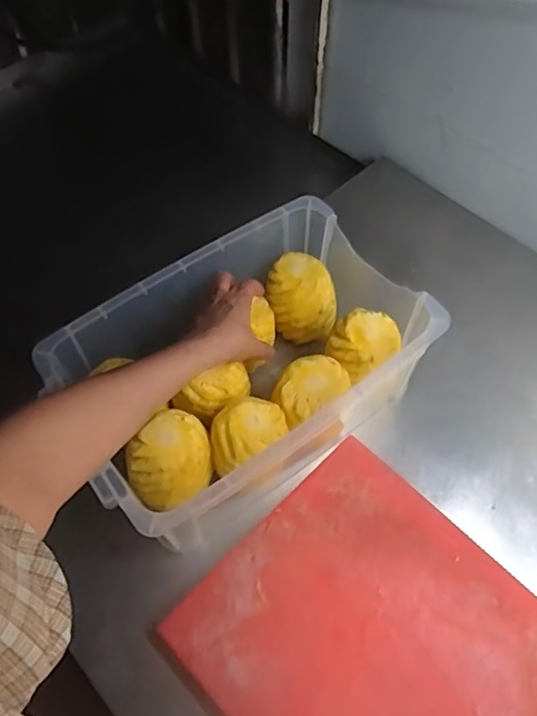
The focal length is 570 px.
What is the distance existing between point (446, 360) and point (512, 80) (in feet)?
1.26

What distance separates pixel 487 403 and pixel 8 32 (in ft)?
3.55

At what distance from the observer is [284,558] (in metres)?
0.60

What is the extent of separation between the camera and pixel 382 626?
56.4 cm

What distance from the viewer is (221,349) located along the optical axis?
55.3 centimetres

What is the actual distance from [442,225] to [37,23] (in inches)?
34.11

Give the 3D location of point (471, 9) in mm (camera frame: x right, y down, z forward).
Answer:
(262, -449, 728)

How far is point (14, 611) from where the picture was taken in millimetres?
233

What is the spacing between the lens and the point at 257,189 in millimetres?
1265

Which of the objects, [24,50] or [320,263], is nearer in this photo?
[320,263]

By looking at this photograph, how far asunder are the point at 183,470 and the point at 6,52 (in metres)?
0.98

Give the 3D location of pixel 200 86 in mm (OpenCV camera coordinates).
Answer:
(-142, -567, 1178)

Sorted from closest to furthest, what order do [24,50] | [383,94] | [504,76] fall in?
1. [504,76]
2. [383,94]
3. [24,50]

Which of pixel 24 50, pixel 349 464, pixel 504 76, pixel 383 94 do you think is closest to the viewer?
pixel 349 464

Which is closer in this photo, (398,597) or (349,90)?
(398,597)

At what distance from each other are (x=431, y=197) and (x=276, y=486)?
515 mm

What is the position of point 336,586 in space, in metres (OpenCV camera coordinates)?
(0.071, 0.236, 0.583)

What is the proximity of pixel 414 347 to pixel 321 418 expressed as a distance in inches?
4.85

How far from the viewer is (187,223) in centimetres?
128.2

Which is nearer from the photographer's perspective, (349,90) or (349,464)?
(349,464)

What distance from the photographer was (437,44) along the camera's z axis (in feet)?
2.60

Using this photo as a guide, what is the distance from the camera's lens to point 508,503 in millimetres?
643

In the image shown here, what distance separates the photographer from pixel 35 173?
4.114ft
